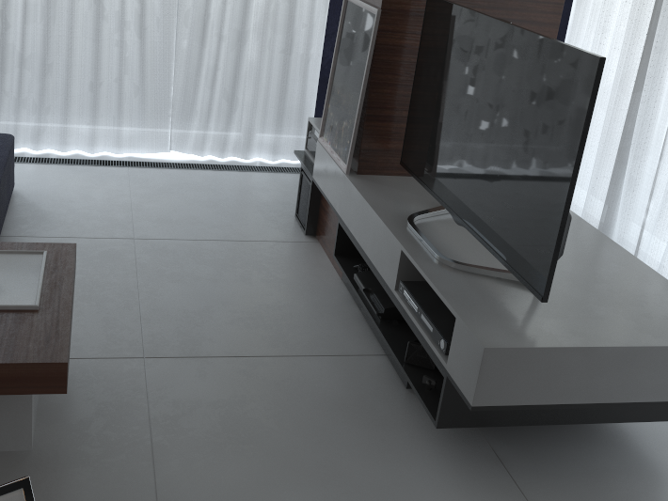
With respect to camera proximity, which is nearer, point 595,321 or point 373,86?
point 595,321

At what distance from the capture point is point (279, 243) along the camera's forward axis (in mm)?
4046

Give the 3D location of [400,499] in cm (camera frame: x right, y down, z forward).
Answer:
(19, 71, 246)

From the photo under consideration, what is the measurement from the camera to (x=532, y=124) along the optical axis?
8.07ft

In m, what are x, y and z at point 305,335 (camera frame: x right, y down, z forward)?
(-0.11, 0.33, 3.26)

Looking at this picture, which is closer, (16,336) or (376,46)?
(16,336)

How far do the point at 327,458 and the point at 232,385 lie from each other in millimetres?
463

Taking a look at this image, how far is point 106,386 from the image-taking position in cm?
276

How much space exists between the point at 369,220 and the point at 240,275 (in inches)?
29.0

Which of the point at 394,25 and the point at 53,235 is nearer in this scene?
the point at 394,25

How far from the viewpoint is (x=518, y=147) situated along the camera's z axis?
8.33 feet

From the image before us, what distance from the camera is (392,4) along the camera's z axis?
3292 millimetres

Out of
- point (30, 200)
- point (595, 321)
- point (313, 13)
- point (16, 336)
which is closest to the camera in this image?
point (16, 336)

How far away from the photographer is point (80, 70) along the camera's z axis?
4.72 m

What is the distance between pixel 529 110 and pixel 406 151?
3.21ft

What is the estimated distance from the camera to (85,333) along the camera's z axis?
120 inches

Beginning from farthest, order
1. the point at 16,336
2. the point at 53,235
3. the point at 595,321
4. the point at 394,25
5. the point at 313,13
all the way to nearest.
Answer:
the point at 313,13 → the point at 53,235 → the point at 394,25 → the point at 595,321 → the point at 16,336

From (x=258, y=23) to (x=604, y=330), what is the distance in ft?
10.2

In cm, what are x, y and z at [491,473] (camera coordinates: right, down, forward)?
(48, 68, 264)

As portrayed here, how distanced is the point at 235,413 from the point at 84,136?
2734mm

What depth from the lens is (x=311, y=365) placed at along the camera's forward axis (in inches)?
121

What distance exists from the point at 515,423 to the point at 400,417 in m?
0.38

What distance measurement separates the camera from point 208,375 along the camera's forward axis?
9.53 ft
